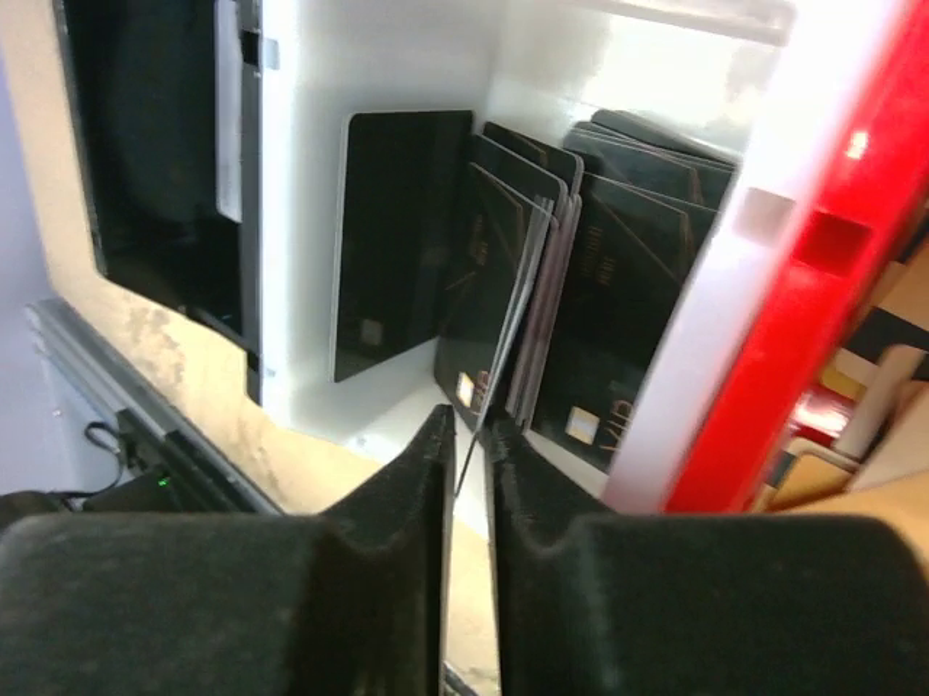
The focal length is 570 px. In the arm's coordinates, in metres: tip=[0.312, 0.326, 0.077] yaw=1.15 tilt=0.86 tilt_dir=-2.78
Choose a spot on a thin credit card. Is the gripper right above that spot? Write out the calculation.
Thin credit card: pixel (508, 341)
Where the gripper would land: (558, 370)
Gap right in the image ≈ -0.014 m
Gap up in the image ≈ 0.009 m
Image right, in the arm's axes = (cos(yaw), sin(yaw)) = (cos(1.15), sin(1.15)) = (0.408, 0.913)
Image up, in the arm's axes = (-sin(yaw), cos(yaw)) = (-0.913, 0.408)
Move = gap right × image right + gap up × image up = -0.014 × (0.408, 0.913) + 0.009 × (-0.913, 0.408) = (-0.014, -0.009) m
Target = tip + move = (0.312, 0.326) + (-0.014, -0.009) = (0.298, 0.317) m
Length of the move = √((-0.014)² + (-0.009)²) = 0.017 m
Lined up (within 0.02 m)? 0.017 < 0.02, so yes
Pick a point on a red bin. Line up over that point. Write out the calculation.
Red bin: pixel (784, 319)
Where the gripper would land: (558, 370)
Gap right in the image ≈ 0.073 m
Gap up in the image ≈ 0.043 m
Image right, in the arm's axes = (cos(yaw), sin(yaw)) = (cos(1.15), sin(1.15)) = (0.408, 0.913)
Image up, in the arm's axes = (-sin(yaw), cos(yaw)) = (-0.913, 0.408)
Move = gap right × image right + gap up × image up = 0.073 × (0.408, 0.913) + 0.043 × (-0.913, 0.408) = (-0.009, 0.084) m
Target = tip + move = (0.312, 0.326) + (-0.009, 0.084) = (0.303, 0.410) m
Length of the move = √((-0.009)² + 0.084²) = 0.084 m
Lined up before moving (within 0.02 m)? 0.084 ≥ 0.02, so no
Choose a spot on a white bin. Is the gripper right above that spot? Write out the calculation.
White bin: pixel (304, 218)
Where the gripper would land: (558, 370)
Gap right in the image ≈ -0.045 m
Gap up in the image ≈ 0.050 m
Image right, in the arm's axes = (cos(yaw), sin(yaw)) = (cos(1.15), sin(1.15)) = (0.408, 0.913)
Image up, in the arm's axes = (-sin(yaw), cos(yaw)) = (-0.913, 0.408)
Move = gap right × image right + gap up × image up = -0.045 × (0.408, 0.913) + 0.050 × (-0.913, 0.408) = (-0.064, -0.021) m
Target = tip + move = (0.312, 0.326) + (-0.064, -0.021) = (0.248, 0.305) m
Length of the move = √((-0.064)² + (-0.021)²) = 0.067 m
Lined up (within 0.02 m)? 0.067 ≥ 0.02, so no
